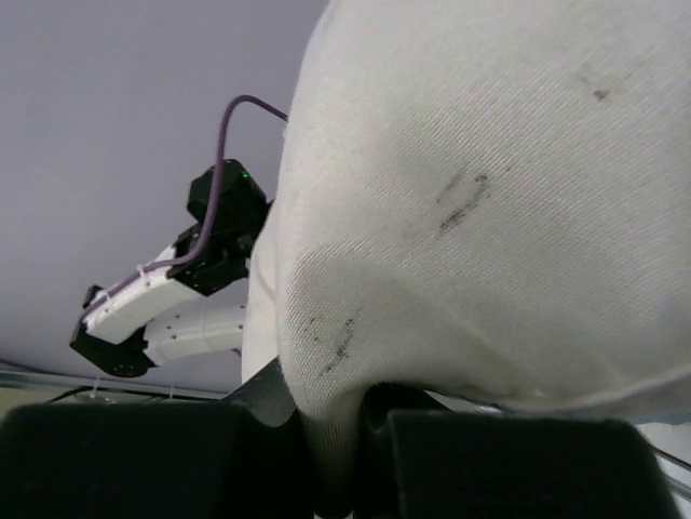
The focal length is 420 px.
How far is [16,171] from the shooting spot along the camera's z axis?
732 millimetres

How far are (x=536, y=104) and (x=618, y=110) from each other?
0.038ft

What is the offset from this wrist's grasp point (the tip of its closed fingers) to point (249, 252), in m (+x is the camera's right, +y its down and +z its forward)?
(-0.102, -0.032, 0.320)

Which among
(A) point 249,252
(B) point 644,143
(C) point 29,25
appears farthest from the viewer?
(C) point 29,25

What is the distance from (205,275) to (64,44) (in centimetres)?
57.5

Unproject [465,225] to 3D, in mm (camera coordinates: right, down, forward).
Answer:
(19, -6, 66)

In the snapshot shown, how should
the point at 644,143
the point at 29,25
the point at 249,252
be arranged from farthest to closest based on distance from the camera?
the point at 29,25
the point at 249,252
the point at 644,143

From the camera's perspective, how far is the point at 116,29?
763mm

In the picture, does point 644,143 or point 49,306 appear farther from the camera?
point 49,306

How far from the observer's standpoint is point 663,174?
6.2 centimetres

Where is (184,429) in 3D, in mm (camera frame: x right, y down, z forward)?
(-13, 13, 33)

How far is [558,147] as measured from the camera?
62 mm

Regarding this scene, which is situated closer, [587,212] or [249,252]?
[587,212]

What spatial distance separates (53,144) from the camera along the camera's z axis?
0.749m

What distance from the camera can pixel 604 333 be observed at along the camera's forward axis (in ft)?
0.230

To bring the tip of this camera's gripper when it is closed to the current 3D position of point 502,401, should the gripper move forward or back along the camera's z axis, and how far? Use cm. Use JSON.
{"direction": "back", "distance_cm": 6.4}

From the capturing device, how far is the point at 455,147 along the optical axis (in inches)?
2.53

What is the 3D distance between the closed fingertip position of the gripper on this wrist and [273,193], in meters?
0.807

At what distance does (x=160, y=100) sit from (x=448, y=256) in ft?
2.913

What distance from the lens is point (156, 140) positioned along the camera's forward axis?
81.7 centimetres

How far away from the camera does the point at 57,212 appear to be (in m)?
0.766

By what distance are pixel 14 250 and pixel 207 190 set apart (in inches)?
22.07

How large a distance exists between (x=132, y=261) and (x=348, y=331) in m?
0.868

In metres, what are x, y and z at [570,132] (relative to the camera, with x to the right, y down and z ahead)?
(0.033, -0.019, 0.061)

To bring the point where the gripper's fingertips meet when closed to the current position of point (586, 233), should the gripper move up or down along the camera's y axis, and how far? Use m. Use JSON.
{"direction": "up", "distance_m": 0.025}

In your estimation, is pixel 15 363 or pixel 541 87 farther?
pixel 15 363

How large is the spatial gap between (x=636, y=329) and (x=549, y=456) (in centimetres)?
4.9
